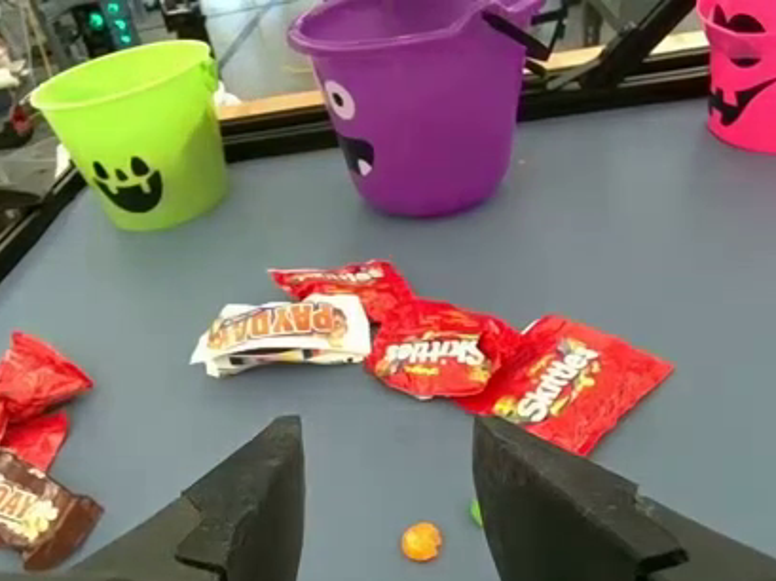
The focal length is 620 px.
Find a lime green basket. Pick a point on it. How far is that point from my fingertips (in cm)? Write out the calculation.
Where the fingertips would meet: at (390, 456), depth ~ 11.0 cm
Lime green basket: at (124, 105), depth ~ 44.6 cm
Forward = object depth - fingertip depth = 44.6 - 11.0 = 33.6 cm
Right of the fingertips ~ -16.2 cm
Down from the fingertips ~ -19.6 cm
Straight-line distance = sqrt(forward**2 + right**2 + down**2) = sqrt(33.6**2 + (-16.2)**2 + (-19.6)**2) = 42.1 cm
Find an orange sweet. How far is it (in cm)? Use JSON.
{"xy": [424, 538], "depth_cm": 24.8}
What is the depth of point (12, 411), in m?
0.338
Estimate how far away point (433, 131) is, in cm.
39.0
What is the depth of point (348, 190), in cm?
50.8
